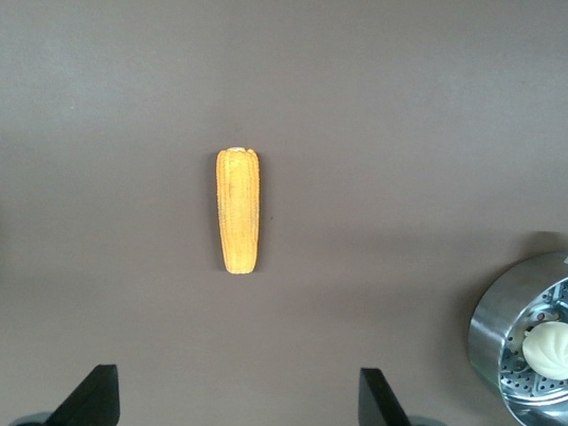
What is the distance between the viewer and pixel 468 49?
516 mm

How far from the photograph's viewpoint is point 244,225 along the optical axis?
19.30 inches

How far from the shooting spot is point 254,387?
574 mm

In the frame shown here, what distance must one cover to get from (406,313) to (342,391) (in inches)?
5.79

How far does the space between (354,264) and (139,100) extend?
1.130 feet

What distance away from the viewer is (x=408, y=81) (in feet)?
1.69

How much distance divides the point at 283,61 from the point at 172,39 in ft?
0.44

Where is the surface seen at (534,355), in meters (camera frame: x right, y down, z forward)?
(0.348, 0.198, 0.569)

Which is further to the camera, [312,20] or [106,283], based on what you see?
[106,283]

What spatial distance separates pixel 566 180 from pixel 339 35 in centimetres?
35.6

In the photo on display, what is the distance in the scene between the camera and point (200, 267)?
538 millimetres

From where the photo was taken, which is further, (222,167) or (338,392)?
(338,392)

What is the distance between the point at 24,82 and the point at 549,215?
69.1 centimetres

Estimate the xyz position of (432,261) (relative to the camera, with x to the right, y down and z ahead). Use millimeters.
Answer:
(202, 66, 560)

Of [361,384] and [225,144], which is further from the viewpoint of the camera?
[225,144]

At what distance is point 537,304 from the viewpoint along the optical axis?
58.3cm

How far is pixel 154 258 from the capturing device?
531 mm

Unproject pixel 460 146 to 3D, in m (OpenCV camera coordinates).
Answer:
(0.226, -0.085, 0.536)

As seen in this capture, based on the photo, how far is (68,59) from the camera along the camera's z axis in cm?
48.1

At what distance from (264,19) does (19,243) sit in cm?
41.7

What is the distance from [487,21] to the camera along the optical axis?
512 mm

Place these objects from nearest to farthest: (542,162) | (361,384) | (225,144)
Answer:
(361,384) → (225,144) → (542,162)

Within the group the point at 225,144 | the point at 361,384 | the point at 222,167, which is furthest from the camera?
the point at 225,144
